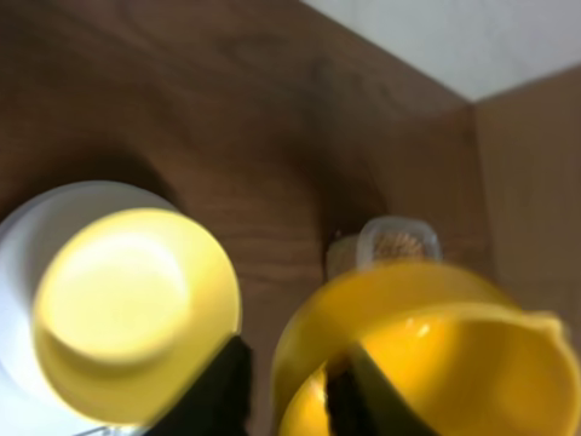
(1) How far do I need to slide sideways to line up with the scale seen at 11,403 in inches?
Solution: Left: 6.2 inches
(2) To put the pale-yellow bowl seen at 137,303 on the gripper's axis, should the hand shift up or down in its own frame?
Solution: Down
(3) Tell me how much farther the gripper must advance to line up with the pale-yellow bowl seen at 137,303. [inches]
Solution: 5.3 inches
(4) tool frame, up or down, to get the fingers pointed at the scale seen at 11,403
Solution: Down
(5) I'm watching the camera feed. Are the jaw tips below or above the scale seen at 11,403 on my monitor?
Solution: Above
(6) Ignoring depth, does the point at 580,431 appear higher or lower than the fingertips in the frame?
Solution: Lower
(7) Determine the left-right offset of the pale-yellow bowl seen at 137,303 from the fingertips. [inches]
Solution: Left: 4.0 inches
